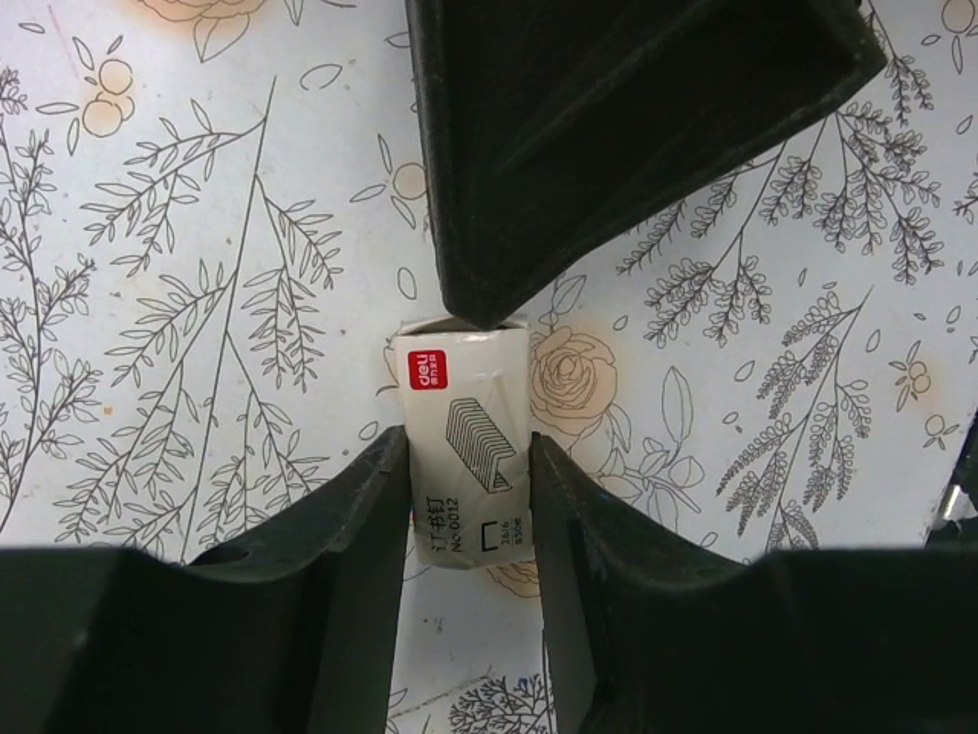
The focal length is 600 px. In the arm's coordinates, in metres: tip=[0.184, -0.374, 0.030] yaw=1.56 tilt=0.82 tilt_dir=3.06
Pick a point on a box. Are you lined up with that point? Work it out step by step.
Box: pixel (463, 378)
Spot straight below the gripper: (471, 444)
Gap right in the picture ≈ -0.002 m
Gap up in the picture ≈ 0.018 m
Picture right, in the arm's axes = (cos(yaw), sin(yaw)) = (cos(1.56), sin(1.56)) = (0.011, 1.000)
Picture up, in the arm's axes = (-sin(yaw), cos(yaw)) = (-1.000, 0.011)
Move = gap right × picture right + gap up × picture up = -0.002 × (0.011, 1.000) + 0.018 × (-1.000, 0.011) = (-0.018, -0.002) m
Target = tip + move = (0.184, -0.374) + (-0.018, -0.002) = (0.166, -0.376) m
Length of the move = √((-0.018)² + (-0.002)²) = 0.018 m
Lined up (within 0.02 m)? 0.018 < 0.02, so yes
